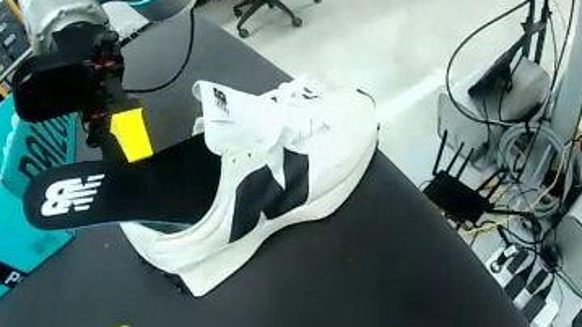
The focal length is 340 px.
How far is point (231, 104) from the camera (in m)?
0.275
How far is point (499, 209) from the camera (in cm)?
84.4
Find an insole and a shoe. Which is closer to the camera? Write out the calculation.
Insole: at (171, 186), depth ≈ 27.9 cm
Shoe: at (295, 145), depth ≈ 31.3 cm
Depths: 27.9 < 31.3
Answer: insole
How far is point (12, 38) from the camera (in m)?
2.010
